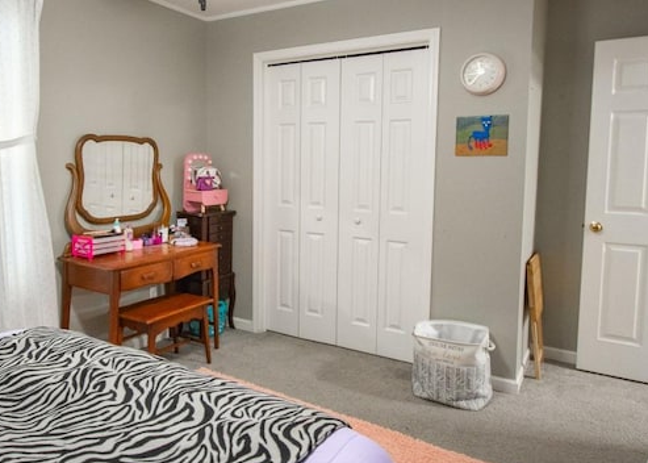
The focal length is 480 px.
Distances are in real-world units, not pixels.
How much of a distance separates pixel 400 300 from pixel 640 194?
164 cm

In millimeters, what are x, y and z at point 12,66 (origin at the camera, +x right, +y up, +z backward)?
(-1613, 854, -2342)

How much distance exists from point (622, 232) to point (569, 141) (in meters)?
0.67

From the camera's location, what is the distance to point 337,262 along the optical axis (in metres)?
3.58

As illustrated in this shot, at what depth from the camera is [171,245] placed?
128 inches

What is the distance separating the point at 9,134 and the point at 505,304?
9.63ft

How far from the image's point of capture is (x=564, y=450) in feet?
7.96

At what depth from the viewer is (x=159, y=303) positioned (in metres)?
3.17

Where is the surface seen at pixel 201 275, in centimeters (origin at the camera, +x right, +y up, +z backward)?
(-91, -32, -350)

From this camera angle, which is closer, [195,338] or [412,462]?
[412,462]

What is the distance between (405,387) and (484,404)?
457 mm

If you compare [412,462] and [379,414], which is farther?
[379,414]

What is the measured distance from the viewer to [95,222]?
3.01 m

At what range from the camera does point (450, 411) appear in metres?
2.76

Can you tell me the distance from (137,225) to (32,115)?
108cm

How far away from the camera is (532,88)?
9.51 ft

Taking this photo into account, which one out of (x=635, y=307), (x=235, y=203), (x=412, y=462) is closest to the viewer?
(x=412, y=462)

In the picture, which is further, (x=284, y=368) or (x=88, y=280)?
(x=284, y=368)

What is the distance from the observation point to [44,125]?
2656 mm

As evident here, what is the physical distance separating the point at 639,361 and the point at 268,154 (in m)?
2.86

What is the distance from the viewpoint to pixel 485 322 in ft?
10.0

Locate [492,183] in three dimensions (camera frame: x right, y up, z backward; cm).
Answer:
(101, 29, -293)

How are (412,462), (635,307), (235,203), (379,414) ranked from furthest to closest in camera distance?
(235,203)
(635,307)
(379,414)
(412,462)
